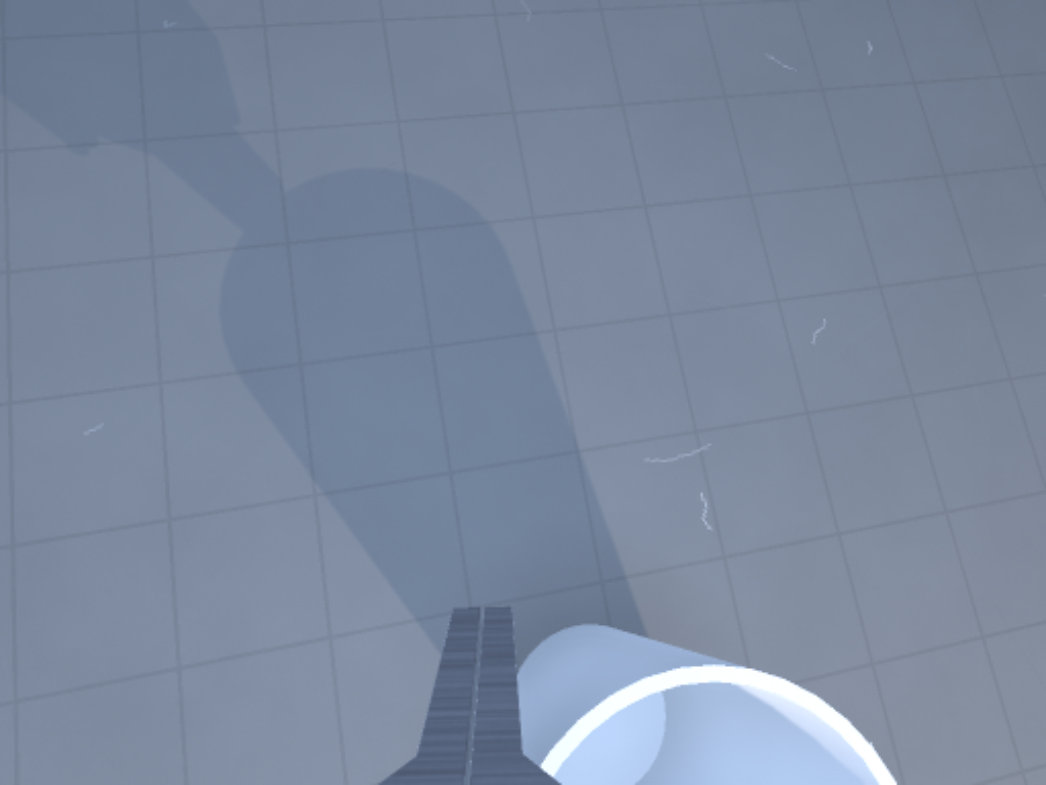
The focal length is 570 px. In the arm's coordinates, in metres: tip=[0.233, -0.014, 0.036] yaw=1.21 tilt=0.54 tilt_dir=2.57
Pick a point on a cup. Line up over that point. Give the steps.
Cup: at (677, 720)
Where the gripper would land: (471, 577)
Error right in the image: about 0.068 m
Error up in the image: about -0.047 m
Image right, in the arm's axes = (cos(yaw), sin(yaw)) = (cos(1.21), sin(1.21)) = (0.353, 0.936)
Image up, in the arm's axes = (-sin(yaw), cos(yaw)) = (-0.936, 0.353)
Move = error right * image right + error up * image up = 0.068 * (0.353, 0.936) + (-0.047) * (-0.936, 0.353) = (0.068, 0.047) m
Goal = tip + move = (0.233, -0.014) + (0.068, 0.047) = (0.301, 0.033) m
Length of the move = sqrt(0.068^2 + 0.047^2) = 0.083 m
Lined up before the move (within 0.02 m)? 0.083 >= 0.02, so no
